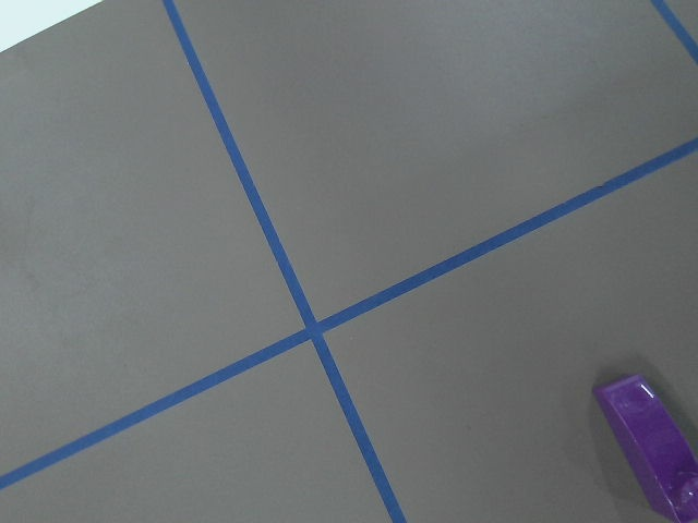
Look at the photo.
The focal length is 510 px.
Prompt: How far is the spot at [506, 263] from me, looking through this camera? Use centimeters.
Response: approximately 42 cm

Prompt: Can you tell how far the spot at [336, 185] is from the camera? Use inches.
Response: approximately 18 in

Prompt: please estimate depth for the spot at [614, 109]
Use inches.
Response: approximately 17 in

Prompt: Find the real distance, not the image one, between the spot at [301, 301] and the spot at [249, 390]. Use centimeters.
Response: approximately 9 cm

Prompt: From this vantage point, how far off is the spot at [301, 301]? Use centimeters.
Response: approximately 43 cm

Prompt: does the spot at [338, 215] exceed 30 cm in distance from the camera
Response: yep

